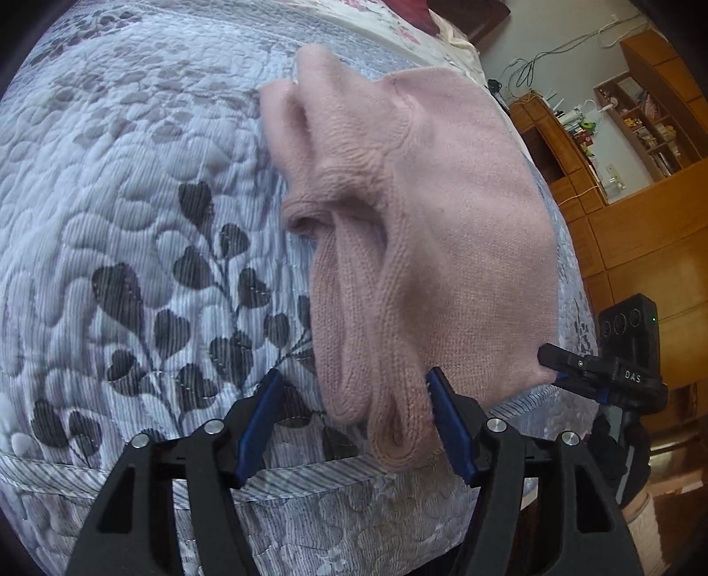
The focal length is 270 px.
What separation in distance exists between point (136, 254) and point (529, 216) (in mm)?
237

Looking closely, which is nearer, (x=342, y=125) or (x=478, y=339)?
(x=342, y=125)

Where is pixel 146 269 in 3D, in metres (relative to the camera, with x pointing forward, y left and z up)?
(0.092, 0.089, 0.014)

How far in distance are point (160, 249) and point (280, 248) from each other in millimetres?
64

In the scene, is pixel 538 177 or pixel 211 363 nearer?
pixel 211 363

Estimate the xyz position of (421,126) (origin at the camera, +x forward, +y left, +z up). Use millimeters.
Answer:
(150, -45, 116)

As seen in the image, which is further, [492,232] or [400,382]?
[492,232]

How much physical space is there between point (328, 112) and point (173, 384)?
0.434ft

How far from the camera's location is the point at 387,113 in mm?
138

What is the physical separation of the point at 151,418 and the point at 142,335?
0.112 feet

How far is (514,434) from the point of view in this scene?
0.065m

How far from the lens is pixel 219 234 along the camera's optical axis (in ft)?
0.400

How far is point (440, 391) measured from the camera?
9.3 cm

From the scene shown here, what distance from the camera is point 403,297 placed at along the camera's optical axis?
0.094 m

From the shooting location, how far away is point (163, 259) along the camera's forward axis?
9.9cm

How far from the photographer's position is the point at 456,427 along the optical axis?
0.076 meters

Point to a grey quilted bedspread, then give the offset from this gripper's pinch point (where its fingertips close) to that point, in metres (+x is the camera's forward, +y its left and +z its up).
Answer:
[132,186], offset (-0.042, 0.105, 0.089)

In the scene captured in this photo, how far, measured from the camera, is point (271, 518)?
0.096 meters
